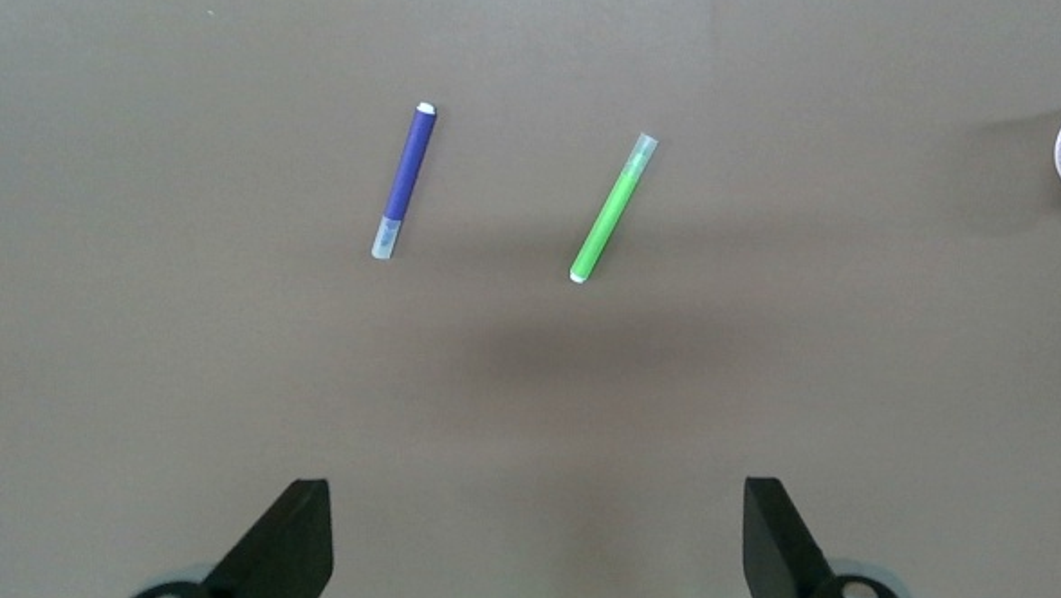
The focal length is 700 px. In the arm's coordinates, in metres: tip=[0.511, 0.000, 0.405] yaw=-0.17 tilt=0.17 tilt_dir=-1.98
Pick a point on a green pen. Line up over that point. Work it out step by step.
Green pen: pixel (610, 208)
Where the gripper would land: (589, 180)
Offset right in the image ≈ 0.017 m
Offset up in the image ≈ -0.020 m
Image right, in the arm's axes = (cos(yaw), sin(yaw)) = (cos(-0.17), sin(-0.17)) = (0.986, -0.169)
Image up, in the arm's axes = (-sin(yaw), cos(yaw)) = (0.169, 0.986)
Move = offset right * image right + offset up * image up = 0.017 * (0.986, -0.169) + (-0.020) * (0.169, 0.986) = (0.013, -0.023) m
Target = tip + move = (0.511, 0.000) + (0.013, -0.023) = (0.524, -0.023) m
Length of the move = sqrt(0.013^2 + (-0.023)^2) = 0.026 m
Already lined up (within 0.02 m)? 0.026 >= 0.02, so no
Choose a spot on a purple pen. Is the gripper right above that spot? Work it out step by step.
Purple pen: pixel (405, 183)
Where the gripper would land: (589, 180)
Offset right in the image ≈ -0.147 m
Offset up in the image ≈ 0.002 m
Image right, in the arm's axes = (cos(yaw), sin(yaw)) = (cos(-0.17), sin(-0.17)) = (0.986, -0.169)
Image up, in the arm's axes = (-sin(yaw), cos(yaw)) = (0.169, 0.986)
Move = offset right * image right + offset up * image up = -0.147 * (0.986, -0.169) + 0.002 * (0.169, 0.986) = (-0.145, 0.027) m
Target = tip + move = (0.511, 0.000) + (-0.145, 0.027) = (0.366, 0.027) m
Length of the move = sqrt((-0.145)^2 + 0.027^2) = 0.147 m
Lined up (within 0.02 m)? 0.147 >= 0.02, so no
